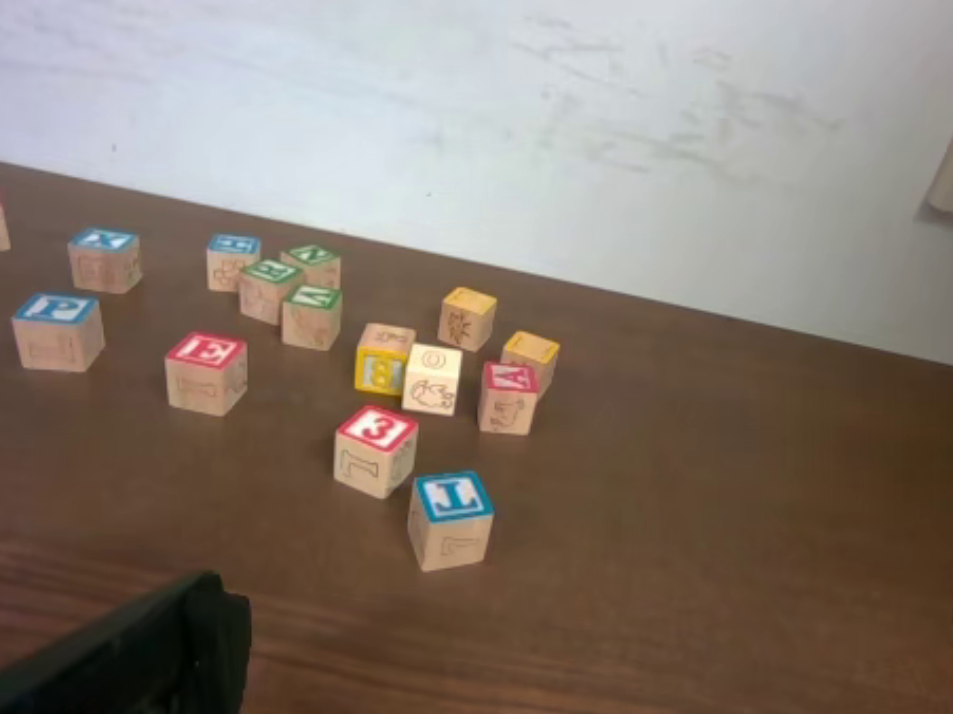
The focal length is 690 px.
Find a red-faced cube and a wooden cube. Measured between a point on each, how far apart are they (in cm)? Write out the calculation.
Red-faced cube: at (379, 436), depth ≈ 33.2 cm
Wooden cube: at (451, 501), depth ≈ 30.5 cm
Difference across the image ≈ 4.7 cm
Depth difference = 33.2 - 30.5 = 2.7 cm
Distance = √(difference across the image² + depth difference²) = √(4.7² + 2.7²) = 5.4 cm
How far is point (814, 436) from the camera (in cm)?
49.2
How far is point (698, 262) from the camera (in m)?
0.617
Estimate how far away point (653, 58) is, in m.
0.533
